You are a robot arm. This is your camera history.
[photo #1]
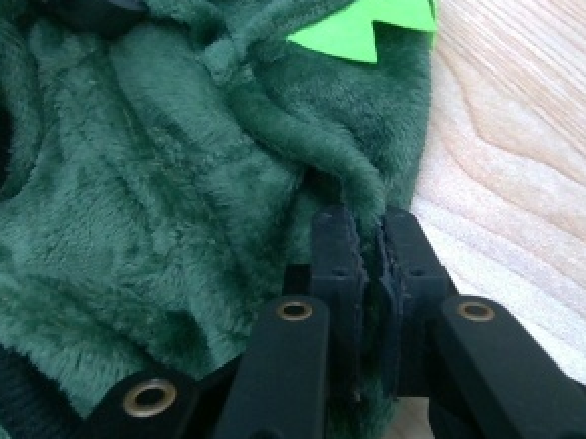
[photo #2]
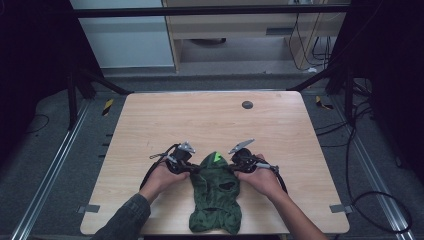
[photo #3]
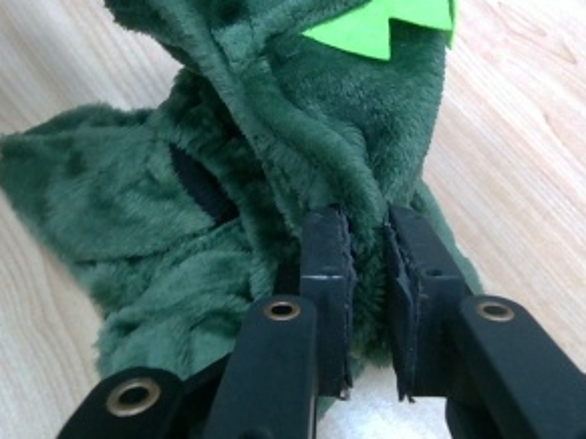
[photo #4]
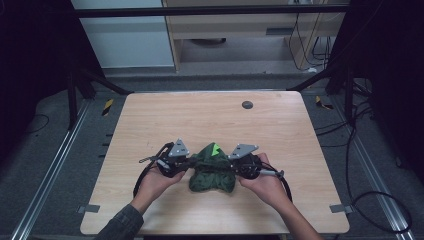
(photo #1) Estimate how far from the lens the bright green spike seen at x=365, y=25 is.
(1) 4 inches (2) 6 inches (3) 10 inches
(1)
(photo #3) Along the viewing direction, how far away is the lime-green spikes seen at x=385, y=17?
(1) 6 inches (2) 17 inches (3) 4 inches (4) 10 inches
(3)
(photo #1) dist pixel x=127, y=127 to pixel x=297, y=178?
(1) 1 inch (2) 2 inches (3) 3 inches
(2)
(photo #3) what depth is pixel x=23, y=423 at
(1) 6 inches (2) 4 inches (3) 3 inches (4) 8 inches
(1)
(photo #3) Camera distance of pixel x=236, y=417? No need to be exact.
2 inches.
